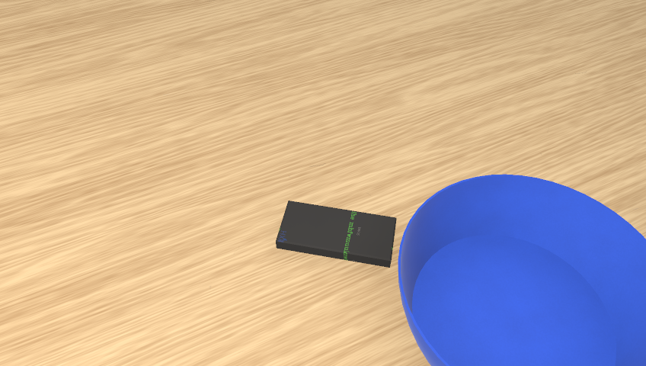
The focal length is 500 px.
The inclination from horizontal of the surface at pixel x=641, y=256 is 79 deg.
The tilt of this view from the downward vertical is 41 deg.
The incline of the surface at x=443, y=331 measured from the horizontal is 0 deg.
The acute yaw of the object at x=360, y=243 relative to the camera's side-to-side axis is 11 deg.
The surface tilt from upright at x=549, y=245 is 23 deg.
